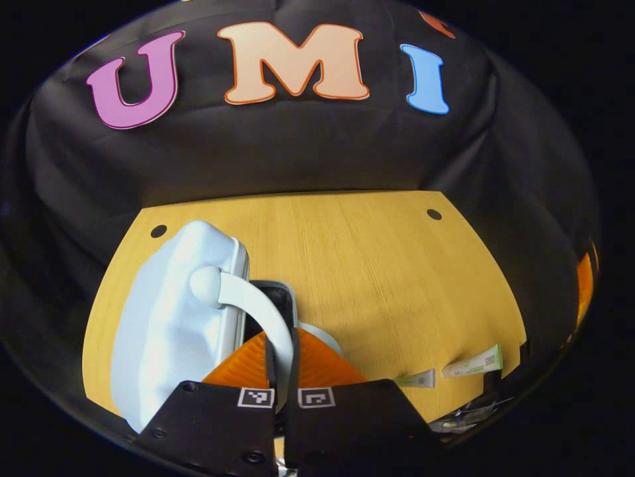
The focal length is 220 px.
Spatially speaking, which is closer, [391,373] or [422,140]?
[391,373]

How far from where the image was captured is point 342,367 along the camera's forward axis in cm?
9.1

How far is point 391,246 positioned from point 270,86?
0.505 metres

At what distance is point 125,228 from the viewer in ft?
1.703

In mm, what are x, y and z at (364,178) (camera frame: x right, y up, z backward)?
(144, 202, -602)

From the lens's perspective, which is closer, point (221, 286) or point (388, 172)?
point (221, 286)

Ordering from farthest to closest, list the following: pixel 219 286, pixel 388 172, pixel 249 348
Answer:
pixel 388 172 → pixel 219 286 → pixel 249 348

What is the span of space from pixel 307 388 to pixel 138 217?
2.377 feet

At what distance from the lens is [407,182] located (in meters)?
0.637

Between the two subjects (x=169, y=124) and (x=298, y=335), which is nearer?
(x=298, y=335)

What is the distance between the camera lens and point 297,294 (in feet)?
1.269

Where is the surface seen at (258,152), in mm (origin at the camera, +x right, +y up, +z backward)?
(-140, 248, -476)

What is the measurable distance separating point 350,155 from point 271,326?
537 mm

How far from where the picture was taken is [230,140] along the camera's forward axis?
1.416ft

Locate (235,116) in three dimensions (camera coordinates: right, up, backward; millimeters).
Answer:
(-174, 320, -384)

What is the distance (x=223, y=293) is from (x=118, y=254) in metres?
0.551

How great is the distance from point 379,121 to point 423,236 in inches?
14.22

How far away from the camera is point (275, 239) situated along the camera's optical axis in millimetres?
482

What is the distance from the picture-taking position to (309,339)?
0.121m

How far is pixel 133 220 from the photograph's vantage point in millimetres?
524

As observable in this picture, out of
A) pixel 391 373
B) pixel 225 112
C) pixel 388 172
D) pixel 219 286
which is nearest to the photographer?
pixel 219 286

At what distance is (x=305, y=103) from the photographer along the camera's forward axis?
1.299 feet

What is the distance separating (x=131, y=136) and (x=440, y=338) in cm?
89.2
